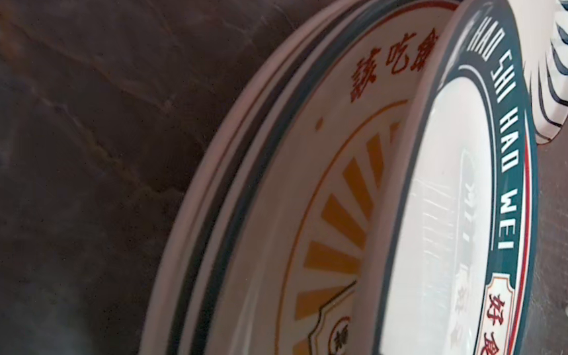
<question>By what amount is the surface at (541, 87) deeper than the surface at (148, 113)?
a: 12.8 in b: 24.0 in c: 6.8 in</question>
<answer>c: 6.8 in</answer>
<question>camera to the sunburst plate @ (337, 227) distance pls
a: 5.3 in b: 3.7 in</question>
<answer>a: 5.3 in</answer>
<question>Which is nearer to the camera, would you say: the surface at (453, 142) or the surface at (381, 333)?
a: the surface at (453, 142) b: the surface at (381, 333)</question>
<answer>b: the surface at (381, 333)</answer>
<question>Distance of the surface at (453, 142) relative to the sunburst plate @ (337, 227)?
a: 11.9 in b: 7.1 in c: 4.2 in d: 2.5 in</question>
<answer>d: 2.5 in</answer>
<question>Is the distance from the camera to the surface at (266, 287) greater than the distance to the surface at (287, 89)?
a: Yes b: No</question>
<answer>a: Yes</answer>
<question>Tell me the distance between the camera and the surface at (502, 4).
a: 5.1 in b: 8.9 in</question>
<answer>a: 5.1 in</answer>
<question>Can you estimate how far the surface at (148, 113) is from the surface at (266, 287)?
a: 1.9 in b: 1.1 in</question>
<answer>a: 1.9 in</answer>
